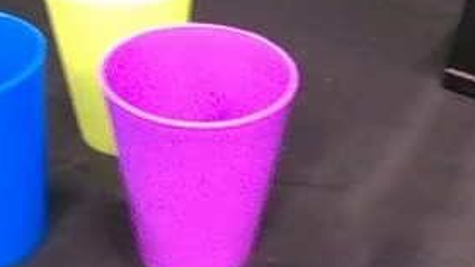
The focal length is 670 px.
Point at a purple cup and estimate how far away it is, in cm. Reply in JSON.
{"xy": [196, 94], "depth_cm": 25.5}
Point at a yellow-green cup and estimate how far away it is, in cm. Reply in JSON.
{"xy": [121, 2], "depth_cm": 25.1}
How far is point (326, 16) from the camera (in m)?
0.437
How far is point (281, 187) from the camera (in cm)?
30.0
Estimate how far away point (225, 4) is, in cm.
44.0
